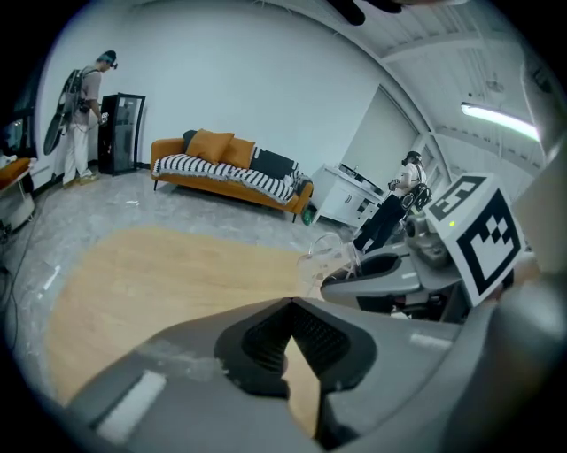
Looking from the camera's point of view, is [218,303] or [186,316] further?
[218,303]

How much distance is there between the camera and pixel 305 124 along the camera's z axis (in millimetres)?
1487

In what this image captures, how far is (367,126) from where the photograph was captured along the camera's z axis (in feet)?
5.458

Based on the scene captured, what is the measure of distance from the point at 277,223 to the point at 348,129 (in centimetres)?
169.6

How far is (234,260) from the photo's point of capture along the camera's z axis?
353 millimetres

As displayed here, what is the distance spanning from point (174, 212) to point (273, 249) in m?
1.104

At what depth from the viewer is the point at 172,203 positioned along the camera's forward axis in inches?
41.93

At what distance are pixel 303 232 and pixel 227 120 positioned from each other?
5.495 ft

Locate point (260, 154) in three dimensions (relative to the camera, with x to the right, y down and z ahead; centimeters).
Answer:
(-32.3, -94.9, 156.9)

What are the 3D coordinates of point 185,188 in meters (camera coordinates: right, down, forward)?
(-1.173, -0.465, 1.321)

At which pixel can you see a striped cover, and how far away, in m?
(230, 168), 1.270 m

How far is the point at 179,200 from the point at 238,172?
0.675 metres

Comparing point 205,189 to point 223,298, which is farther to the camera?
point 205,189

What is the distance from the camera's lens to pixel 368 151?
75.73 inches

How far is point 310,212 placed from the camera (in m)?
1.919

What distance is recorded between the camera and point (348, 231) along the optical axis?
216.6cm

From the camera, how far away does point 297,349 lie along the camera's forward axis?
0.223 meters

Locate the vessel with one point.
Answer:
(332, 257)

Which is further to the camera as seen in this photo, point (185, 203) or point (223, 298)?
point (185, 203)
